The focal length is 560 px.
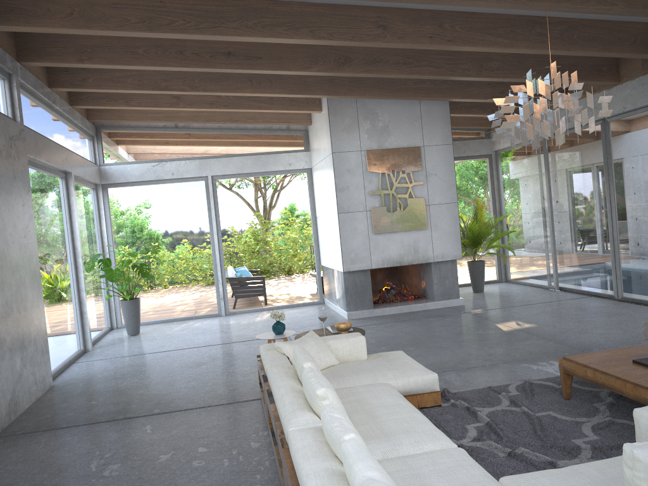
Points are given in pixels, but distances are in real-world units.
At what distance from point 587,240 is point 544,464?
21.7 feet

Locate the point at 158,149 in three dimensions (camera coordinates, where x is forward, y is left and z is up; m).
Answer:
(10.53, 3.10, 1.76)

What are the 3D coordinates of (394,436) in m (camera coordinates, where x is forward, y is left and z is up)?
(3.21, -0.40, -1.11)

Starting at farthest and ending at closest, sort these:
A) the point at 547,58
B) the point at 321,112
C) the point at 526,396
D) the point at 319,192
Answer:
1. the point at 319,192
2. the point at 321,112
3. the point at 547,58
4. the point at 526,396

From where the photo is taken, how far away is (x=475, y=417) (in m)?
4.21

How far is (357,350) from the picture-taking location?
515 centimetres

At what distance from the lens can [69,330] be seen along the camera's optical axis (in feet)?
25.8

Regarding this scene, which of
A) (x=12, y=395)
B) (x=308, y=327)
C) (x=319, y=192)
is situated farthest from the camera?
(x=319, y=192)

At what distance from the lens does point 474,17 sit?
618 centimetres

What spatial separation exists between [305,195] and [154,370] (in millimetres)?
5213

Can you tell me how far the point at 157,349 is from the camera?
8.04 meters

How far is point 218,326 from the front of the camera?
9.52 m

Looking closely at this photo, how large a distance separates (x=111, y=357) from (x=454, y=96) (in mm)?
6334

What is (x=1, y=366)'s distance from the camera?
514 cm

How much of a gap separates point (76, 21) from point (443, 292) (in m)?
6.66

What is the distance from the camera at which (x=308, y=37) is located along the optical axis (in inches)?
231

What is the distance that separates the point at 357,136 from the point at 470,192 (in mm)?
3703

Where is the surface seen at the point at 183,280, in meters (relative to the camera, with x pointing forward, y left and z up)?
(10.65, 2.66, -0.70)

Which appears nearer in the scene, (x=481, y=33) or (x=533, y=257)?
(x=481, y=33)

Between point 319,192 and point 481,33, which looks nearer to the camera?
point 481,33

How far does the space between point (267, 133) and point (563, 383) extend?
7.81m

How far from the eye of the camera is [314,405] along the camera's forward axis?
10.3 ft

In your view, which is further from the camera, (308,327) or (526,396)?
(308,327)
